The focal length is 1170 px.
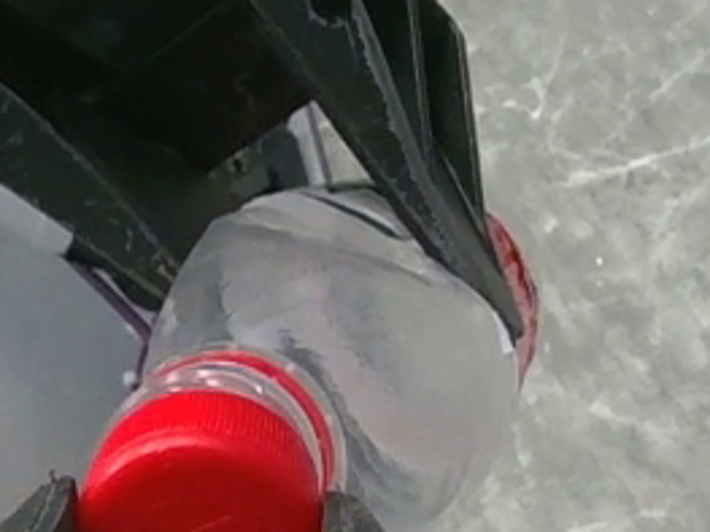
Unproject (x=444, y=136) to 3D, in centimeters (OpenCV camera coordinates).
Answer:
(1.8, -2.8, 26.0)

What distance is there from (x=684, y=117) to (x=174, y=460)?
0.45 meters

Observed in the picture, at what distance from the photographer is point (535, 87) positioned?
0.60 meters

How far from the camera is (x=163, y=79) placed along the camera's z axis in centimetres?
26.2

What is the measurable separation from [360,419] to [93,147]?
0.08 meters

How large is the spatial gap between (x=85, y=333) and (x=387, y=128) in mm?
545

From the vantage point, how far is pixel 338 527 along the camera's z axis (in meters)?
0.12

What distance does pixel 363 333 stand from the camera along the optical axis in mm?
224

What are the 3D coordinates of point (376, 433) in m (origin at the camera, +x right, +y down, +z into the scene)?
(0.004, 0.031, 0.218)

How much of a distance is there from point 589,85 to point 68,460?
14.67 inches

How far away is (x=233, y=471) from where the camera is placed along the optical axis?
13.3 centimetres

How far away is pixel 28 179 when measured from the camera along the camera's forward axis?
9.32 inches

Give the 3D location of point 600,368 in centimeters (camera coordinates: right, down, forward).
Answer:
(10.4, 4.5, 51.2)

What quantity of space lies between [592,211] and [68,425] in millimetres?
354

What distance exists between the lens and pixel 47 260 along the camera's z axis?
2.635 feet

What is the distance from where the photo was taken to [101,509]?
0.13 meters

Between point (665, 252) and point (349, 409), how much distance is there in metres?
0.33

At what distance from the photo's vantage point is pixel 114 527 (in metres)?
0.13
